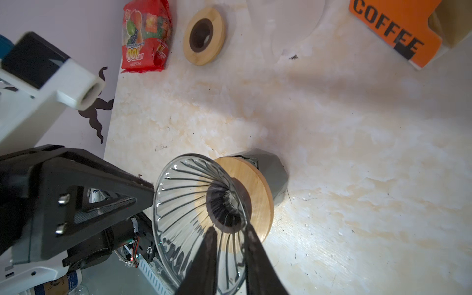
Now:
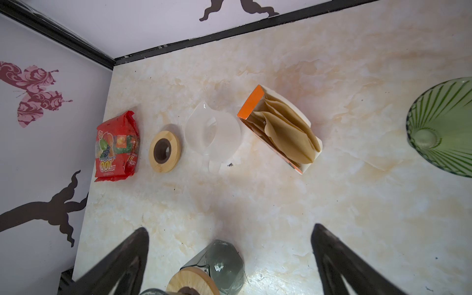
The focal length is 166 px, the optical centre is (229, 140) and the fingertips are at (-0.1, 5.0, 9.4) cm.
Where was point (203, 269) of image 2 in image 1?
[250, 161]
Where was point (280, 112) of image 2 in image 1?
out of view
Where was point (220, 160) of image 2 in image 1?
[282, 47]
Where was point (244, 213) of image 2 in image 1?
[301, 121]
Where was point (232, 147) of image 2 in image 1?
[305, 28]
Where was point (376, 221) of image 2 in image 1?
out of view
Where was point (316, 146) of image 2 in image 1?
out of view
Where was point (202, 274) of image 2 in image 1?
[250, 165]
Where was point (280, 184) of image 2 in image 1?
[372, 85]
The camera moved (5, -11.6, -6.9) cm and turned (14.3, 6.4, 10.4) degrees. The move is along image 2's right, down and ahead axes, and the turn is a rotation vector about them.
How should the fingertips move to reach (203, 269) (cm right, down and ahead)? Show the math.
Match in image 1: (250, 161)
Lens distortion: small, but non-square pixels can throw off triangulation
Estimated depth ~ 24.7 cm
Right of the camera ~ -3.8 cm
Down from the camera ~ 18.1 cm
From the fingertips = (right, down, depth) - fingertips = (-3.8, 18.1, 24.7) - (-0.1, 5.0, 9.4) = (-3.7, 13.1, 15.3) cm
Would closing now pinch that exact spot? no
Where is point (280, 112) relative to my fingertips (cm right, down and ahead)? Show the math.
Match in image 1: out of view, so can't triangulate
Estimated depth ~ 23.7 cm
Right of the camera ~ 7.4 cm
Down from the camera ~ -3.7 cm
From the fingertips = (right, down, depth) - fingertips = (7.4, -3.7, 23.7) - (-0.1, 5.0, 9.4) = (7.5, -8.7, 14.3) cm
Would closing now pinch that exact spot? no
